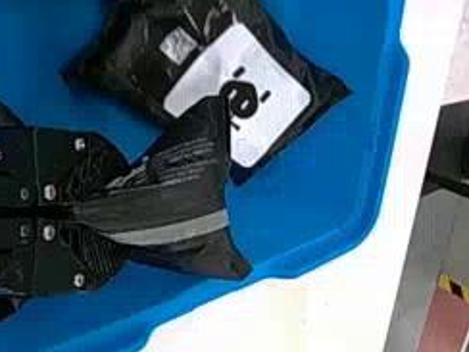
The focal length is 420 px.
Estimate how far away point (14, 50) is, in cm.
17.8
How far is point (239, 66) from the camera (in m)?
0.204
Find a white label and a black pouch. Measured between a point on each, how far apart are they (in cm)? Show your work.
White label: pixel (235, 70), depth: about 20.5 cm
Black pouch: pixel (191, 45), depth: about 18.9 cm
Offset across the image: about 2.0 cm
Depth offset = 20.5 - 18.9 = 1.6 cm
Straight-line distance = sqrt(offset across the image^2 + depth offset^2) = sqrt(2.0^2 + 1.6^2) = 2.6 cm
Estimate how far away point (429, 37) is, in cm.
35.1
